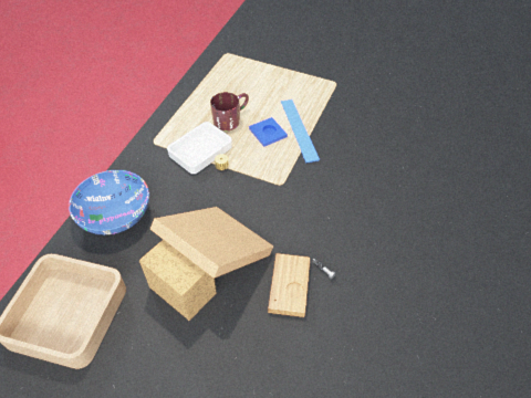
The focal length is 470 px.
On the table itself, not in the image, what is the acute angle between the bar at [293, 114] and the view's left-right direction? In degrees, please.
76
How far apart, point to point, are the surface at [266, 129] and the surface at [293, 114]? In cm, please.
8.7
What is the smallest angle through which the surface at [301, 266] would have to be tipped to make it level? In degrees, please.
0
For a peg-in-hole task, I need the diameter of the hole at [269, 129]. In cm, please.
3.3
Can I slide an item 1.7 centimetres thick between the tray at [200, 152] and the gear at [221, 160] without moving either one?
Nope
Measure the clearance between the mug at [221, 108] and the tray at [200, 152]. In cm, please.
1.2
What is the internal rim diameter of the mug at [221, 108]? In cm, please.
6.8
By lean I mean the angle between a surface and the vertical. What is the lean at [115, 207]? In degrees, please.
90
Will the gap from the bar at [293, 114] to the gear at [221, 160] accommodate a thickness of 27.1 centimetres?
Nope
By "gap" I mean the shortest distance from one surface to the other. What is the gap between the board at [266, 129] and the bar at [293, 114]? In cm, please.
1.8
